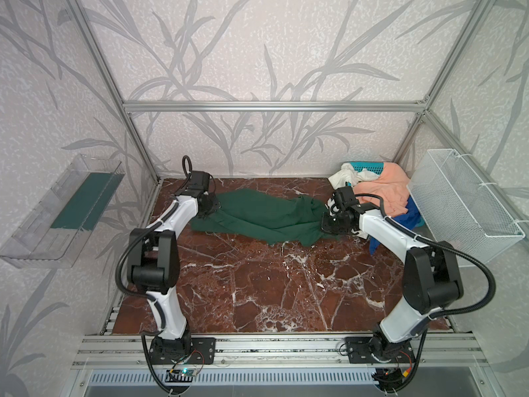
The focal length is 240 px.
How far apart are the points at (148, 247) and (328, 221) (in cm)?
57.0
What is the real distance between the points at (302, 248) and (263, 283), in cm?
21.0
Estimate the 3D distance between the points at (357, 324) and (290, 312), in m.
0.221
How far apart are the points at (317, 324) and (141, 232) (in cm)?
63.1
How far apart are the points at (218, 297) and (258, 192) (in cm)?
51.1
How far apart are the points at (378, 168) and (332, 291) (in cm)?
64.5
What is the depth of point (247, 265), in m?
0.944
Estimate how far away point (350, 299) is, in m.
0.860
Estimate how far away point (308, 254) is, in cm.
97.1
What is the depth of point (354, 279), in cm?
90.5
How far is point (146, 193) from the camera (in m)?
1.210
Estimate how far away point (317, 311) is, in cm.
82.9
